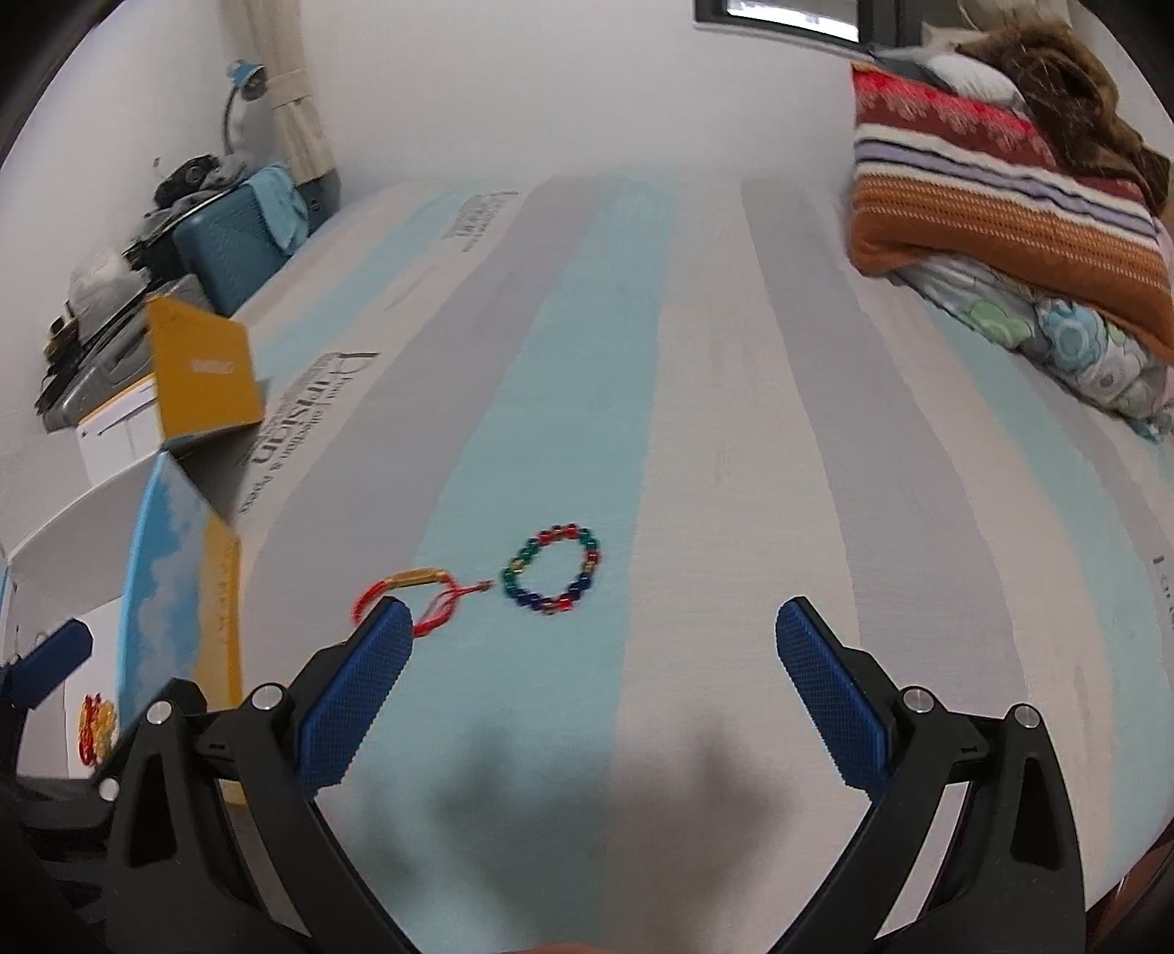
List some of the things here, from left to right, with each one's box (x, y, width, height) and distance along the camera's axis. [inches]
light blue towel: [245, 162, 64, 94], 30.8 in
red string bracelet: [351, 568, 141, 70], 10.5 in
colorful beaded bracelet: [500, 523, 100, 92], 10.6 in

